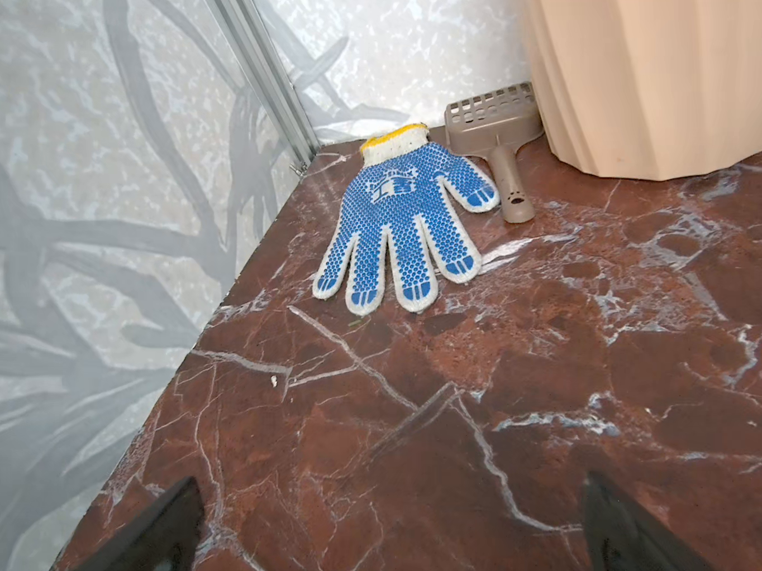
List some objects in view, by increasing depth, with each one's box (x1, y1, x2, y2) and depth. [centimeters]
brown plastic litter scoop: [445, 82, 543, 223], 32.6 cm
blue white work glove: [313, 124, 499, 315], 32.8 cm

